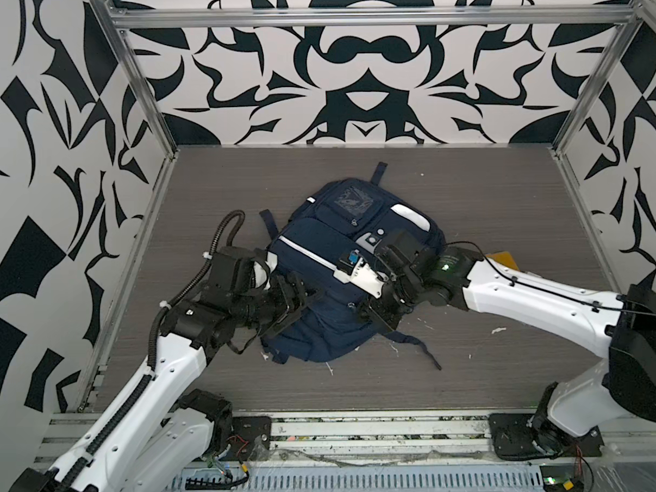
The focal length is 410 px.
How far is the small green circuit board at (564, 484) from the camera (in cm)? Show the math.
Edge pixels: (544, 484), (583, 484)
Actual size ≈ 6.6 cm
Apparent size = 583 - 544 = 39 px
Distance = focal length × actual size / apparent size = 410 × 6.6 / 39 = 69.4 cm
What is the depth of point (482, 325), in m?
0.892
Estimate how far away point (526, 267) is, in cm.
97.6
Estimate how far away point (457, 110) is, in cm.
120.2
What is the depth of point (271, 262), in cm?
76.9
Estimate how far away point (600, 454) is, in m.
0.734
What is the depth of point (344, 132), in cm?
125.5
